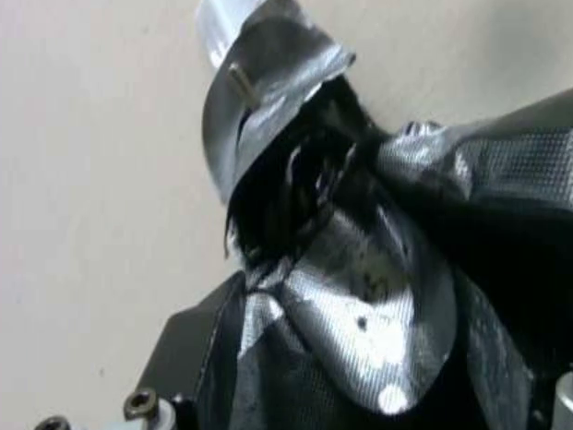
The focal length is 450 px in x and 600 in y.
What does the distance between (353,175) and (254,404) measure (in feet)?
0.16

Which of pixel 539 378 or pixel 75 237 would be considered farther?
pixel 75 237

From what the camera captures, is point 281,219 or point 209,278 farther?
point 209,278

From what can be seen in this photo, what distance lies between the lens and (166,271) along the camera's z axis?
21.2cm

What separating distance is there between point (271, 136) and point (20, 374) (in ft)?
0.97

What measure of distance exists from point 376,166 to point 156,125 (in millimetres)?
139

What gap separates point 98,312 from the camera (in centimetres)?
25.0

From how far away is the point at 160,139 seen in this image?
21.5 cm

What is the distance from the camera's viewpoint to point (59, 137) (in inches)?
10.97

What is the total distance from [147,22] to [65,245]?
0.12 m

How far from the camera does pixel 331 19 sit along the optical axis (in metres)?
0.16

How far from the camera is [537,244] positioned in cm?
8.1

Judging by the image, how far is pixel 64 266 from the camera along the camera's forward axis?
0.28m

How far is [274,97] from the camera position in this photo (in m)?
0.12

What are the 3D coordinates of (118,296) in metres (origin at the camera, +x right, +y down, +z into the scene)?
(-0.087, 0.032, 0.238)

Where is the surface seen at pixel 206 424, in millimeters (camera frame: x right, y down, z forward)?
(-16, 31, 88)

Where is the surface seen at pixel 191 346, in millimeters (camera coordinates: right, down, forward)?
(-20, 21, 96)

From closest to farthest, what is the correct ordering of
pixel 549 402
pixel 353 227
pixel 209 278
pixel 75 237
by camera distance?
pixel 549 402, pixel 353 227, pixel 209 278, pixel 75 237

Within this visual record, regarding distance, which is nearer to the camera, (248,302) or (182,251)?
(248,302)

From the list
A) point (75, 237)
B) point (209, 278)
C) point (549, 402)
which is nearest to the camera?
point (549, 402)

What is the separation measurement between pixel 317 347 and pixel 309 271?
0.01 meters

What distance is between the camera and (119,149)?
237 millimetres
